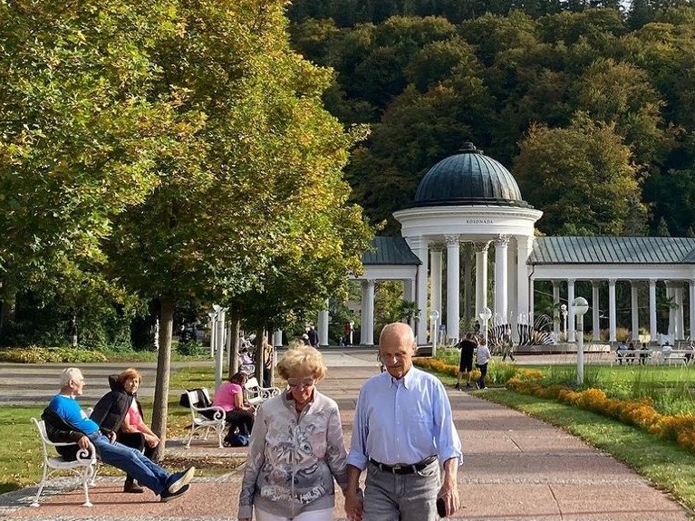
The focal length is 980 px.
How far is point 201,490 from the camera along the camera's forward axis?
10.5 meters

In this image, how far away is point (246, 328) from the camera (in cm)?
2472

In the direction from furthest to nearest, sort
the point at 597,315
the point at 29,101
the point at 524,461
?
the point at 597,315, the point at 524,461, the point at 29,101

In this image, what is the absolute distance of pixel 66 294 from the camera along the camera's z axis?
1498 inches

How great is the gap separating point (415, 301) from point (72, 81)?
55144 mm

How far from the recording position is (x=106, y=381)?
1162 inches

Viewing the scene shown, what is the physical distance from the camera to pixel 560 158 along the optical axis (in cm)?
7174

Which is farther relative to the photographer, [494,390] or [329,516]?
[494,390]

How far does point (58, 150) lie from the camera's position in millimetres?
7428

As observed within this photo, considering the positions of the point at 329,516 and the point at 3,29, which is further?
the point at 3,29

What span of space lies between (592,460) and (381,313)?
2140 inches

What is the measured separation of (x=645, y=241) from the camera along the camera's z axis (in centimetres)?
6424

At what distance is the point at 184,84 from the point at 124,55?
15.9ft

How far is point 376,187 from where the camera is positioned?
3098 inches

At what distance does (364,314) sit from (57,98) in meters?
55.3

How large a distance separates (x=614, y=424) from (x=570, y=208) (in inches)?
2273

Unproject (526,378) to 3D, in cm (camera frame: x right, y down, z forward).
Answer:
(492, 323, 2652)

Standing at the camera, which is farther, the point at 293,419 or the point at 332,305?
the point at 332,305

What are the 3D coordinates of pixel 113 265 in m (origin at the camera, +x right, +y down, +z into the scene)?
(-3.15, 0.07, 13.38)

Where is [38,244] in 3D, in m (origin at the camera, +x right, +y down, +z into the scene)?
(-2.47, -0.13, 7.97)

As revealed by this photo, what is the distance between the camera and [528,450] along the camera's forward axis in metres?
13.5

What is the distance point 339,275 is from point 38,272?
1458cm

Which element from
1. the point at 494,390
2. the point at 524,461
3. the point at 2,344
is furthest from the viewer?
the point at 2,344
